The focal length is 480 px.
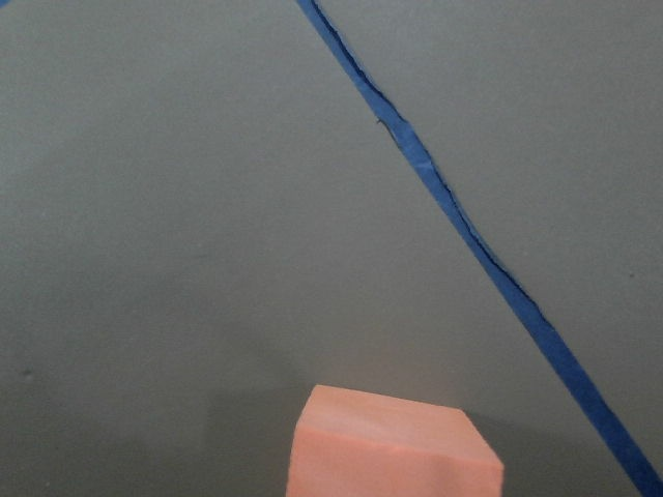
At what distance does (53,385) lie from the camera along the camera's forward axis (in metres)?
0.212

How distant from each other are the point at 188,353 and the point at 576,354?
6.41 inches

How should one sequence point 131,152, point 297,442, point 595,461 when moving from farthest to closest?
1. point 131,152
2. point 595,461
3. point 297,442

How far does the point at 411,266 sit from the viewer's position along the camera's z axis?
0.205m

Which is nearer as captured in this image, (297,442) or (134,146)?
(297,442)

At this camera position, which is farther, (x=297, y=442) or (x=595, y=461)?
(x=595, y=461)

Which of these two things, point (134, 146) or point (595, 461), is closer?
point (595, 461)

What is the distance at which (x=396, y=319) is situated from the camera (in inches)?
8.01

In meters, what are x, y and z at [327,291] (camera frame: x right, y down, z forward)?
(-0.002, 0.017, 0.206)

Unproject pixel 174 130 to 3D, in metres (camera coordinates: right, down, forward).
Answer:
(-0.071, -0.054, 0.216)

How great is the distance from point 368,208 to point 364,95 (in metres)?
0.050

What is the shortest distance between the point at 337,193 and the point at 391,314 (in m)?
0.057

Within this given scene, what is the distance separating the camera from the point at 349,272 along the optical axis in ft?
0.677

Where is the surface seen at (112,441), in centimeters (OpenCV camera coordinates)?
(-9.5, 8.2, 20.8)

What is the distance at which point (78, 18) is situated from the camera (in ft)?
0.733

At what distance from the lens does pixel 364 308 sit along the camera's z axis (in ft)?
0.672

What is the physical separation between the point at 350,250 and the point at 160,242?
0.084 m

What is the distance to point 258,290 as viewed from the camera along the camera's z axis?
0.684 ft

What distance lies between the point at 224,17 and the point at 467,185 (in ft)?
0.437

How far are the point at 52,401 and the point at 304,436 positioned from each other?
0.439ft

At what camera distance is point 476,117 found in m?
0.207

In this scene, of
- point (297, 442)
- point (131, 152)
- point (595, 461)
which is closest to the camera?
point (297, 442)

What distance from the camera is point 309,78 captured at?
21.4 centimetres
